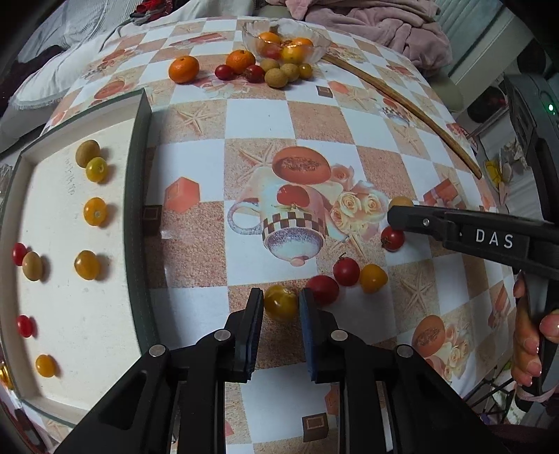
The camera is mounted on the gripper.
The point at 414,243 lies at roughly 184 mm from the camera.
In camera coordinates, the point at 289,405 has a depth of 124 mm.
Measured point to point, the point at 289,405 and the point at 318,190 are 174 mm apart.
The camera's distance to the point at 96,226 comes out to 128 mm.
